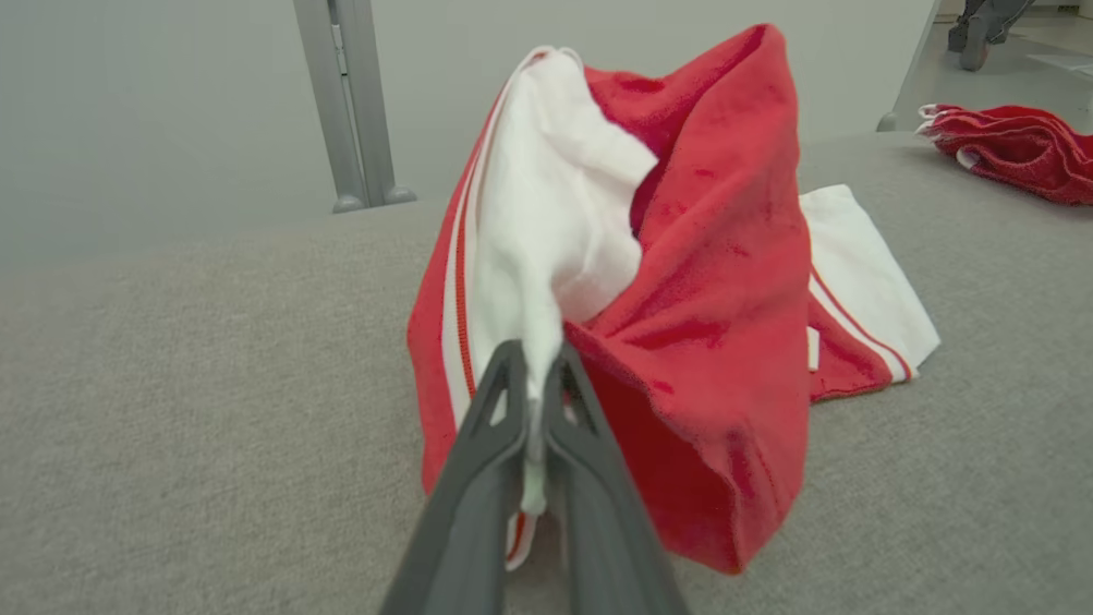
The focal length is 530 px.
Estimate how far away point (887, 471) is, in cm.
19.0
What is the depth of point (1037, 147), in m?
0.377
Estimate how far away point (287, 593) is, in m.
0.153
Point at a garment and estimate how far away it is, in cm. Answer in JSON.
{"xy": [693, 345], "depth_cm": 12.7}
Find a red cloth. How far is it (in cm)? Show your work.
Pixel: (1012, 143)
Edge pixels: (1050, 200), (1074, 132)
Apparent size = √((1074 − 1050)² + (200 − 132)²) = 72 px
True size ≈ 4.9 cm
Distance from the camera = focal length × true size ÷ apparent size = 530 × 4.9 ÷ 72 = 36.1 cm
